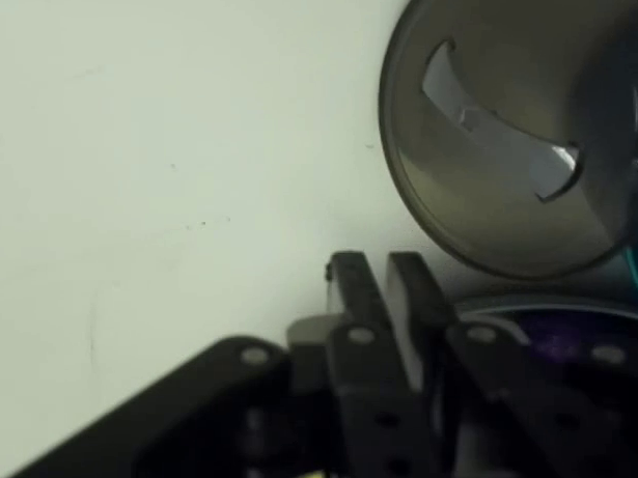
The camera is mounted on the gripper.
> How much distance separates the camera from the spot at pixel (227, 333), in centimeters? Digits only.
36.3
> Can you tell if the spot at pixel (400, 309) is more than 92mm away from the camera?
yes
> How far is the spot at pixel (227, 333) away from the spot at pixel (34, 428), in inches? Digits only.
5.1
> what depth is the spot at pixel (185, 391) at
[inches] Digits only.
4.4
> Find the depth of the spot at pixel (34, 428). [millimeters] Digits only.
400
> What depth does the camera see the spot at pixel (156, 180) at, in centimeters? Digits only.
32.3
